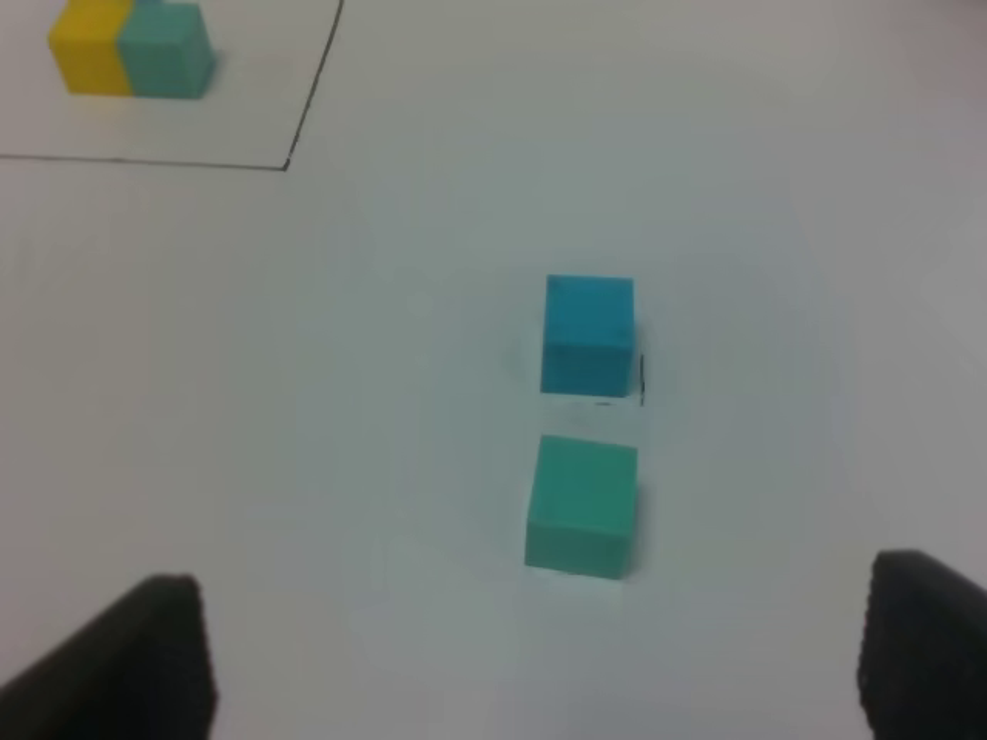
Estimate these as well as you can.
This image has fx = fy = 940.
sideways alignment to the teal cube located at [583, 494] (centimeters; use signs: + is right): 3.8
end effector to the teal cube located at [583, 494] axial (centimeters): 22.0
approach-axis distance from the gripper tips to the blue cube located at [588, 350] (centimeters): 28.8
